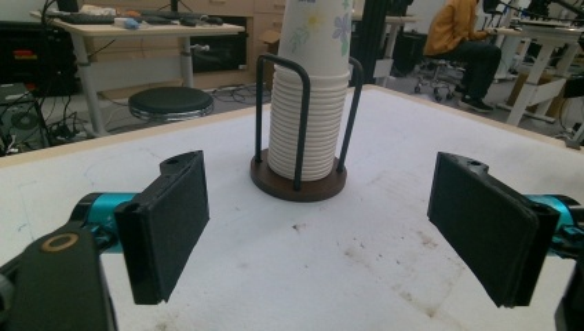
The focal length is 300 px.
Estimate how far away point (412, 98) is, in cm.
68.1
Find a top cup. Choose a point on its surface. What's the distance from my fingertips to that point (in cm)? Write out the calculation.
Where the fingertips would meet: pixel (317, 185), depth ≈ 11.4 cm
Top cup: pixel (314, 37), depth ≈ 24.2 cm
Ahead = object depth - fingertip depth = 24.2 - 11.4 = 12.8 cm
Right of the fingertips ≈ 0.9 cm
Down from the fingertips ≈ -11.1 cm
Straight-line distance = sqrt(ahead^2 + right^2 + down^2) = sqrt(12.8^2 + 0.9^2 + (-11.1)^2) = 17.0 cm
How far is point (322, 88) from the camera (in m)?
0.261
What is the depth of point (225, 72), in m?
2.705
